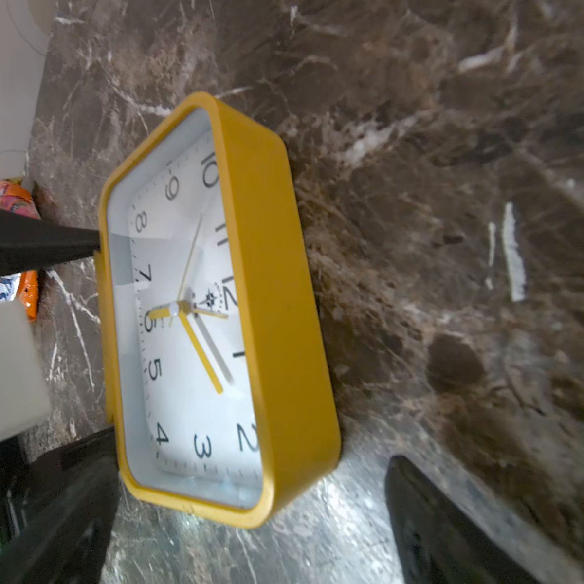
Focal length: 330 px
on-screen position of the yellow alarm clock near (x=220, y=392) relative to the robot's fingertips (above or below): above
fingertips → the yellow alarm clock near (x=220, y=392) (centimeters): 3.7
